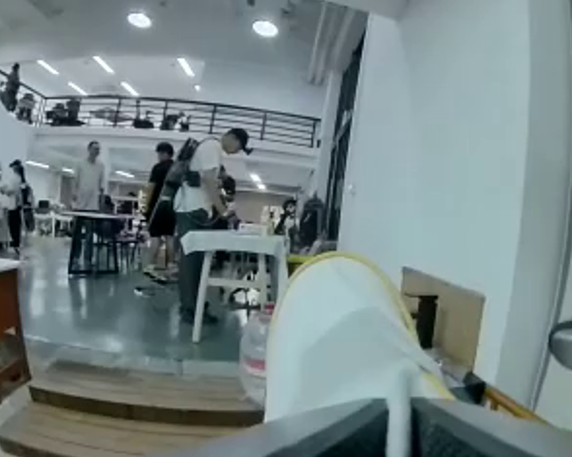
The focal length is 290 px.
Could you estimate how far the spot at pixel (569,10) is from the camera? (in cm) Its depth is about 49.4 centimetres.
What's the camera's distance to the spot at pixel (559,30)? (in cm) The depth is 50.2 centimetres.
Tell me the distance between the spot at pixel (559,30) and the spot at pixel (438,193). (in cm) Somewhere around 68.0 centimetres.
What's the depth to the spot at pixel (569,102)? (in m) The spot at pixel (569,102) sits about 0.505 metres away.
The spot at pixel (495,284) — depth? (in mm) 591 millimetres, roughly.
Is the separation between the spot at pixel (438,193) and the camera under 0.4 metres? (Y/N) N.
